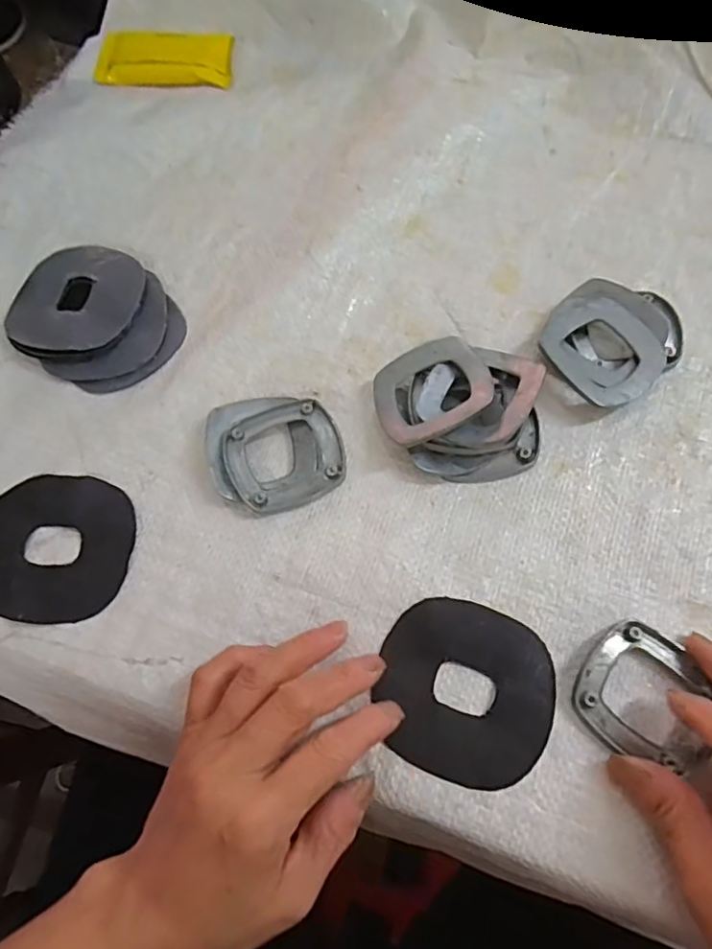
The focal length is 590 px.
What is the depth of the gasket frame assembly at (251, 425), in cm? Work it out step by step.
Opposite edges: (207, 456), (346, 456)
Physical span ≈ 7.6 cm
Span in pixels = 346 - 207 = 139 px
Depth = focal length * physical span / span in pixels = 590 * 7.6 / 139 = 32.3 cm
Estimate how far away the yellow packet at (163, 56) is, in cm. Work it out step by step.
Opposite edges: (97, 58), (232, 62)
Physical span ≈ 10.1 cm
Span in pixels = sqrt((232 - 97)^2 + (62 - 58)^2) = 135 px
Depth = focal length * physical span / span in pixels = 590 * 10.1 / 135 = 44.1 cm
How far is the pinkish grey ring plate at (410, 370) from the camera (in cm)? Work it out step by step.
Opposite edges: (379, 421), (484, 363)
Physical span ≈ 6.4 cm
Span in pixels = sqrt((484 - 379)^2 + (421 - 363)^2) = 120 px
Depth = focal length * physical span / span in pixels = 590 * 6.4 / 120 = 31.5 cm
